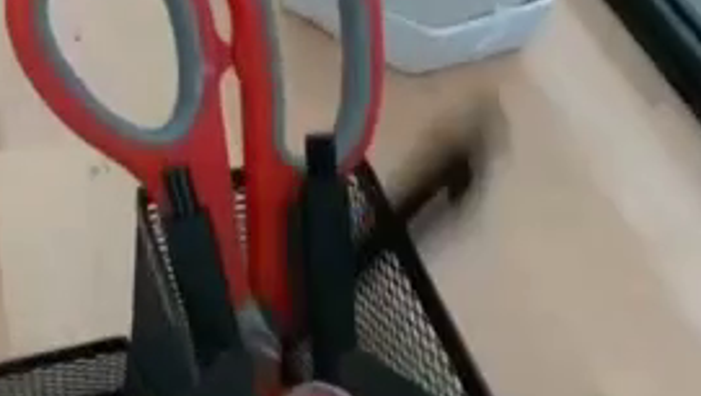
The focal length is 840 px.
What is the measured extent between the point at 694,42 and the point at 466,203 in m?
0.145

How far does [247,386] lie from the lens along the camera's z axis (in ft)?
0.297

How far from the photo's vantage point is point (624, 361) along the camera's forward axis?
11.70 inches

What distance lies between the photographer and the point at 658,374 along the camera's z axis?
0.297m

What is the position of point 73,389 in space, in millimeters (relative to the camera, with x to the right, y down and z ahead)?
(-76, 52, 218)

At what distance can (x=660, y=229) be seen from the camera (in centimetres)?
34.3

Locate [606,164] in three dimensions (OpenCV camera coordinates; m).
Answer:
(0.101, -0.013, 0.361)

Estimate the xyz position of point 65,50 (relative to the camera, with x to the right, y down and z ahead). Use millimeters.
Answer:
(-117, -61, 334)

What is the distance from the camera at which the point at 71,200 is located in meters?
0.286

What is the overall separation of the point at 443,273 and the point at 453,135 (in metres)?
0.070

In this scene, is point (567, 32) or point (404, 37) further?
point (567, 32)

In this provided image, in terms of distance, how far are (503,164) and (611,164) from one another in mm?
47

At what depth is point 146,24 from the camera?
35.5 cm

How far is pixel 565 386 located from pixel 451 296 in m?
0.047

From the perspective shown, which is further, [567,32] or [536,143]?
[567,32]

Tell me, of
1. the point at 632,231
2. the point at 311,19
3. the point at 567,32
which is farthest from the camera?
the point at 567,32

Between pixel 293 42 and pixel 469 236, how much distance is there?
0.117m

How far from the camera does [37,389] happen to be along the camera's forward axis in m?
0.210

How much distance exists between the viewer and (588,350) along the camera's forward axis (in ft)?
0.974

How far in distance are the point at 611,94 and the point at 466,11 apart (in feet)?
0.267

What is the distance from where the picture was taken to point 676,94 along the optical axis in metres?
0.399

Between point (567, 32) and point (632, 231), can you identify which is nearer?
point (632, 231)

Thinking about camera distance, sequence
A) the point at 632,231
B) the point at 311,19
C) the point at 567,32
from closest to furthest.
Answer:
the point at 632,231 → the point at 311,19 → the point at 567,32
